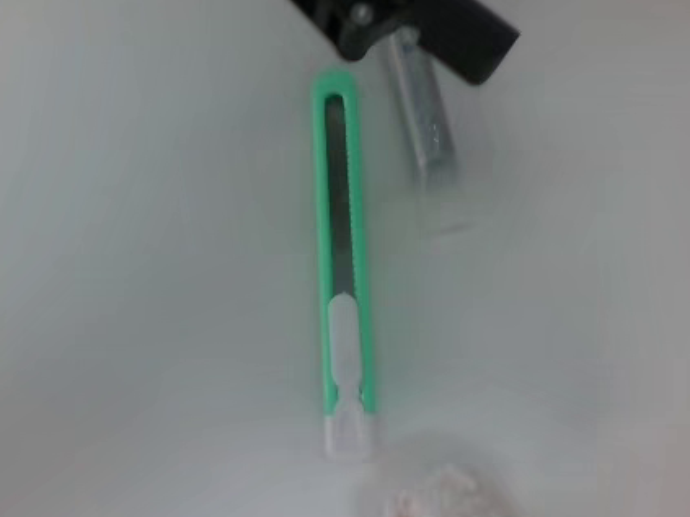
[request] Tell me if the mint-green art knife at (341, 260) is beyond 6 in from the camera. Return a boolean.
[reply] True
[request] how far between the glue stick at (421, 149) and pixel (211, 222)
Roughly is fine.
[reply] Looks like 3 in.
[request] What's the depth of the glue stick at (421, 149) in this frame? Roughly is fine.
[reply] 12 in from the camera.
